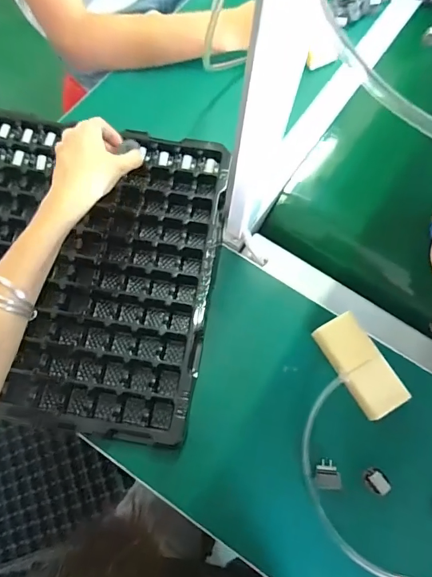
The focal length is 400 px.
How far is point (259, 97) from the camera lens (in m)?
0.347

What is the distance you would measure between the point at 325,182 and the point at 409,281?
0.194m

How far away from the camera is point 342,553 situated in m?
0.410

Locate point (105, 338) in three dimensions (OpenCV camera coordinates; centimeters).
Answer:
(-13.5, 6.3, 48.1)

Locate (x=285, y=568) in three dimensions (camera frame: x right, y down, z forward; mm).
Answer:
(72, 295, 412)

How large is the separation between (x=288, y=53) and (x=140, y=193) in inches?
11.18

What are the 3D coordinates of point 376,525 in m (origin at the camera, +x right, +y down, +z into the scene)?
(0.181, 0.269, 0.447)

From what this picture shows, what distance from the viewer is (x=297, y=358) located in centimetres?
48.8

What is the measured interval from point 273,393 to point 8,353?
291 millimetres

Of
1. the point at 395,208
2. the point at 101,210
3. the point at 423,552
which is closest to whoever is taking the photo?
the point at 423,552

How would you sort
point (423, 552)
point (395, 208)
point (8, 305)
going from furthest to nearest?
point (395, 208) > point (423, 552) > point (8, 305)

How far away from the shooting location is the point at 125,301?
49.9cm

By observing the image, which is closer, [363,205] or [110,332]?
[110,332]

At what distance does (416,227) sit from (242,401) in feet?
1.175

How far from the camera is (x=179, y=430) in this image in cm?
42.1

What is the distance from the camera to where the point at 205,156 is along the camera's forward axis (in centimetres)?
56.5

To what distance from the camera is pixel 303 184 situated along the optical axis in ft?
1.989

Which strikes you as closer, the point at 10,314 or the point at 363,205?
the point at 10,314

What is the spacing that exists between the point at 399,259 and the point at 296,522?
393mm

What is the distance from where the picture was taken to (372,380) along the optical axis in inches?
18.22

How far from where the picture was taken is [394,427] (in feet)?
1.530

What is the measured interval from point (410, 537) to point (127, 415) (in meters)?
0.340
